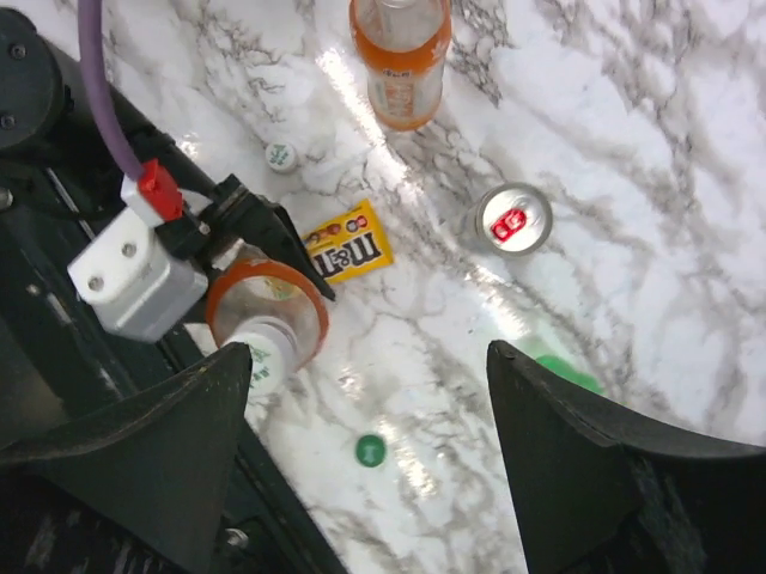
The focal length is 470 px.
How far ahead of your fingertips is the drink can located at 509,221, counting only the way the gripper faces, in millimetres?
158 mm.
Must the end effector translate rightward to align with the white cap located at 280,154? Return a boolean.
False
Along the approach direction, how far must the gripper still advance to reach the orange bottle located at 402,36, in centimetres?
19.8 cm.
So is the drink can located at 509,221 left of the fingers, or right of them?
Right.
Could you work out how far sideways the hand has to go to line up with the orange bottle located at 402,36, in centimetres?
1.7 cm to the right.
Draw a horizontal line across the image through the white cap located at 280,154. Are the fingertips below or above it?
Below.
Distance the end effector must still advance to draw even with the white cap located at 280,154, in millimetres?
311 mm.
